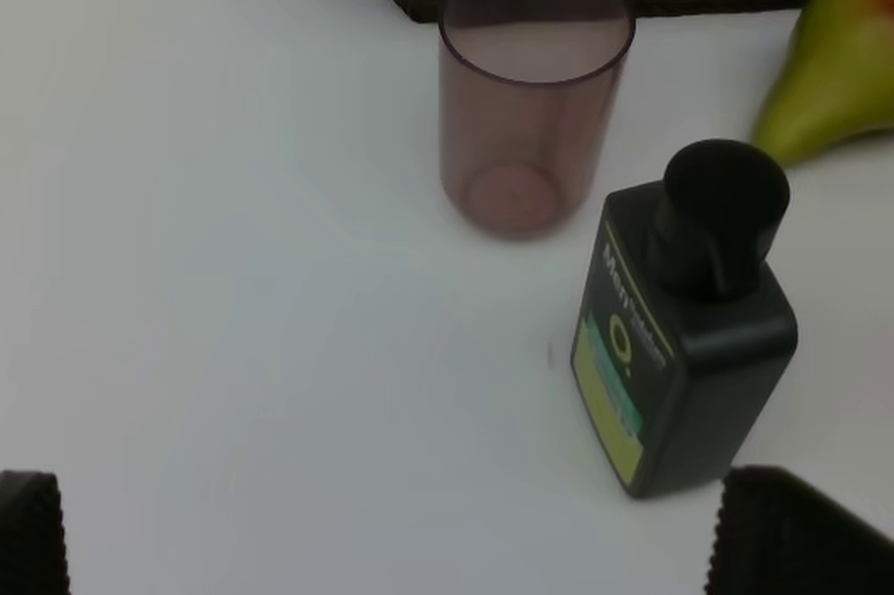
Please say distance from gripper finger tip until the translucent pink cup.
23.5 cm.

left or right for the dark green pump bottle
Right.

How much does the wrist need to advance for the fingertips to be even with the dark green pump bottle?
13.8 cm.

